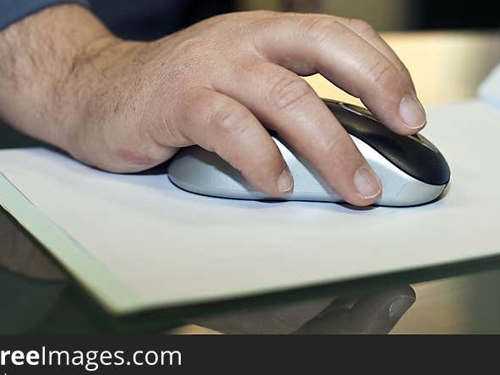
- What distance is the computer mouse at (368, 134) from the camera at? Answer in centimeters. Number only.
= 52.0
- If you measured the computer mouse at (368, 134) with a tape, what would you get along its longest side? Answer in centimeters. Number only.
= 11.3
